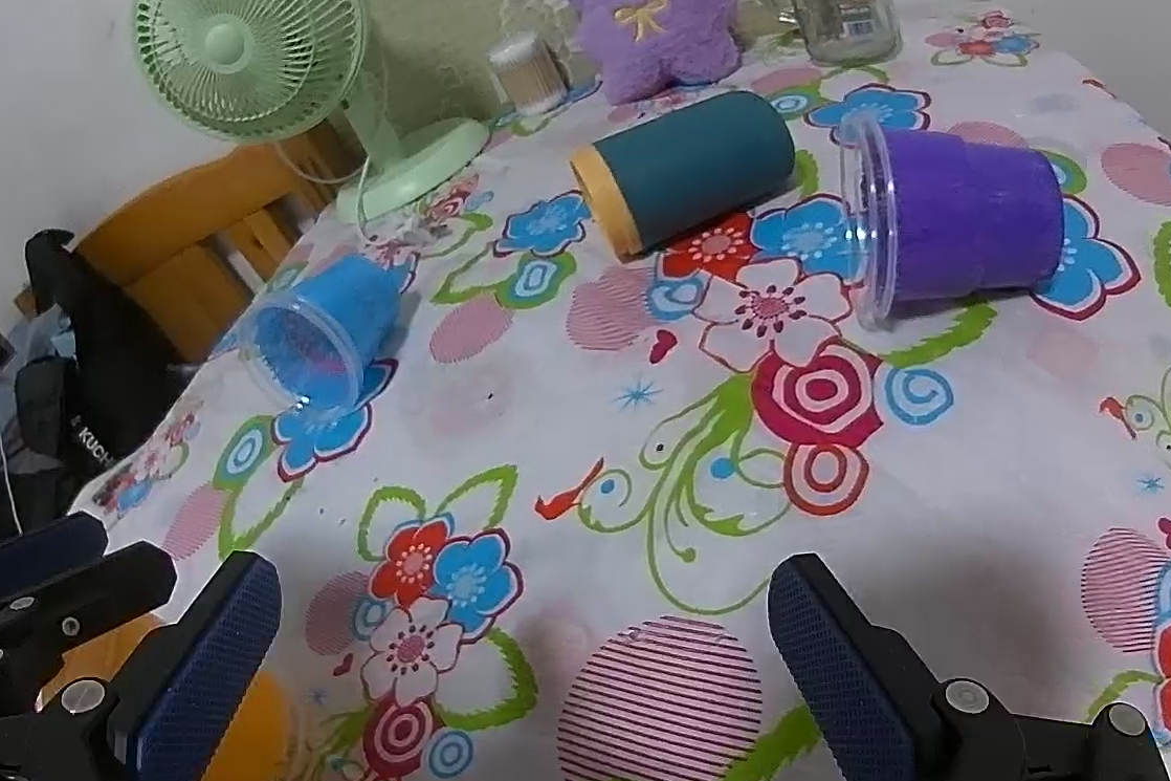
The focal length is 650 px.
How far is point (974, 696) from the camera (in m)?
0.064
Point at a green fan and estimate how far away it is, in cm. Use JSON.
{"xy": [251, 21], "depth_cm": 41.2}
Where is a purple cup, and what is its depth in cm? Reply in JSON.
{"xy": [949, 215], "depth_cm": 17.1}
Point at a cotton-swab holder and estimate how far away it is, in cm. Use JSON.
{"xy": [664, 177], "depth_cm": 29.1}
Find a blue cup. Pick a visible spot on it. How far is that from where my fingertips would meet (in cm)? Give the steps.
Where the fingertips would meet: at (528, 559), depth ≈ 12.9 cm
Blue cup: at (350, 305), depth ≈ 33.4 cm
Forward = object depth - fingertip depth = 33.4 - 12.9 = 20.5 cm
Right of the fingertips ≈ -9.3 cm
Down from the fingertips ≈ -7.7 cm
Straight-line distance = sqrt(forward^2 + right^2 + down^2) = sqrt(20.5^2 + (-9.3)^2 + (-7.7)^2) = 23.8 cm
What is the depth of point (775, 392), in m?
0.219
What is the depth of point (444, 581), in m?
0.227
